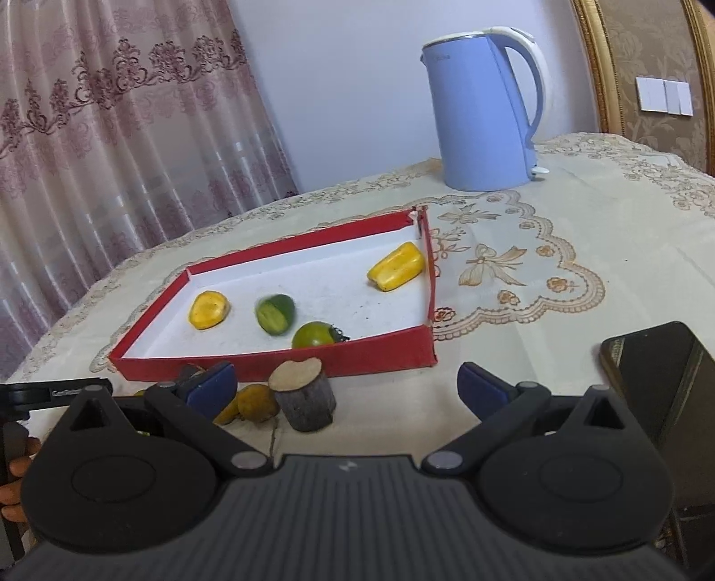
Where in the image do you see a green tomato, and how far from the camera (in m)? (313, 335), 0.221 m
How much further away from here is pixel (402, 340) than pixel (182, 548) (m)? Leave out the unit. 0.164
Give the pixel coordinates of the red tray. (380, 359)
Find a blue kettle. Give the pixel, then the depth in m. (481, 115), 0.388 m
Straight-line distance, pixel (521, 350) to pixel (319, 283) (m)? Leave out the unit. 0.209
